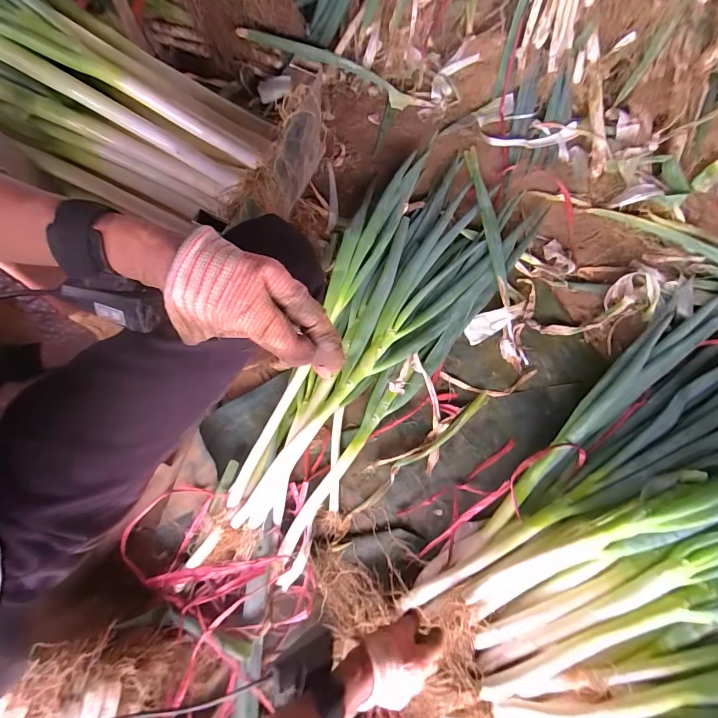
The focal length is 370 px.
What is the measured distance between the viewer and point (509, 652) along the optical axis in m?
0.520

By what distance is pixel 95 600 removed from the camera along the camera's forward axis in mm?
550

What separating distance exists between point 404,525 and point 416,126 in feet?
2.775

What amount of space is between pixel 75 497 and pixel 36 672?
1.073 feet

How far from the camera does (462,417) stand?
68.3 centimetres

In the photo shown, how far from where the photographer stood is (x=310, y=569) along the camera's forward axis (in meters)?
0.589

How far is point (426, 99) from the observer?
0.856 m

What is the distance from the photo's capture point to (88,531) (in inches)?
11.77

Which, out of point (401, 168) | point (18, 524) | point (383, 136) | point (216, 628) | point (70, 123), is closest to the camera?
point (18, 524)

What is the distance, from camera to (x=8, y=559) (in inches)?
10.81

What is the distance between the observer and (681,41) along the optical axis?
0.735 m

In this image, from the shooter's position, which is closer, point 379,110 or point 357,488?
point 357,488

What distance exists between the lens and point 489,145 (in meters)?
0.840

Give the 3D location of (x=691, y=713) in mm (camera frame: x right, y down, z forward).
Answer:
(456, 486, 505)

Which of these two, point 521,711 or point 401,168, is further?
point 401,168

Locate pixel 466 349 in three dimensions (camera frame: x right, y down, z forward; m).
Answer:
(0.213, -0.020, 0.728)

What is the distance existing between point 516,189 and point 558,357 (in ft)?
1.257

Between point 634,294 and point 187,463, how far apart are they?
90.7 cm

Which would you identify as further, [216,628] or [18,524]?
[216,628]

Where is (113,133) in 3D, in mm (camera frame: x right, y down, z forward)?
(-326, -299, 489)

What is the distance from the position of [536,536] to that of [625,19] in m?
1.009

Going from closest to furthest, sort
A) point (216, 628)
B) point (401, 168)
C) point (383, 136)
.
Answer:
point (216, 628)
point (401, 168)
point (383, 136)

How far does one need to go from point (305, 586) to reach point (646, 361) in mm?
716
